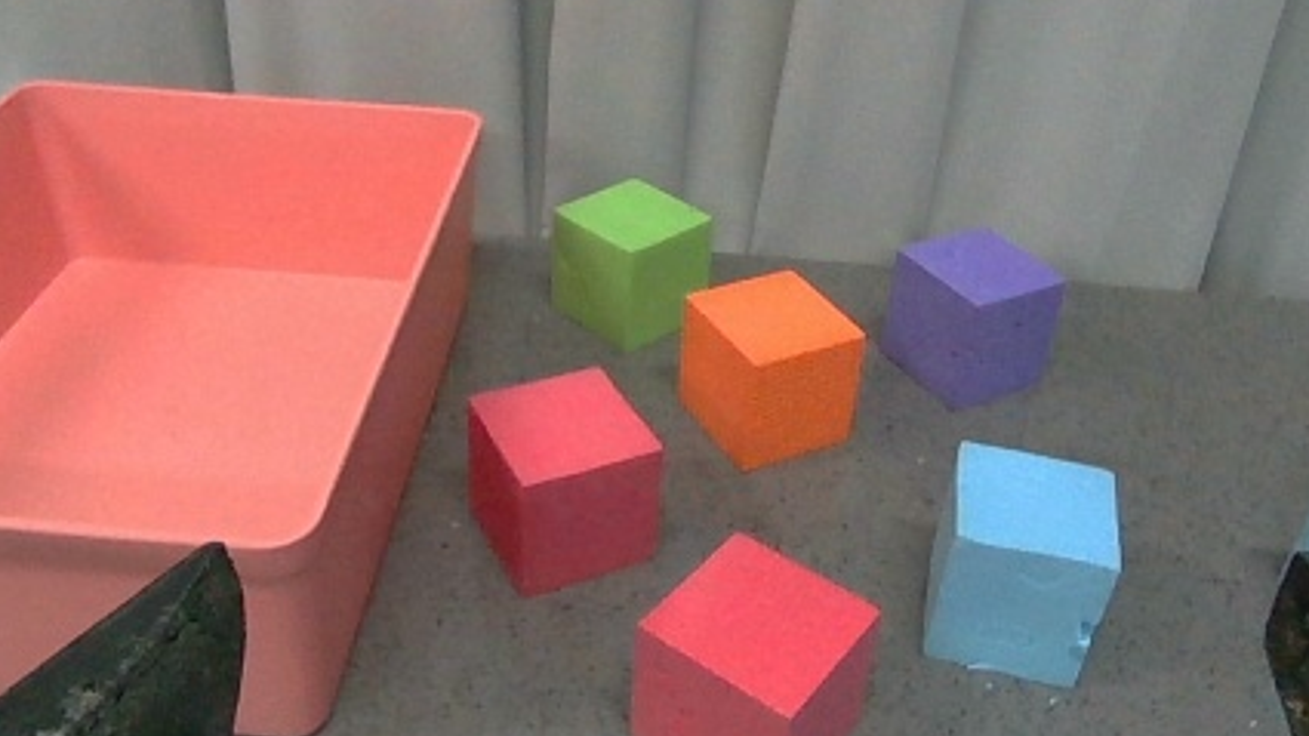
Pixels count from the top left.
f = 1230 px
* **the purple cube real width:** 82mm.
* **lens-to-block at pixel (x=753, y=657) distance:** 393mm.
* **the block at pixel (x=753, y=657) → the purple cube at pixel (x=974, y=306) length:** 256mm.
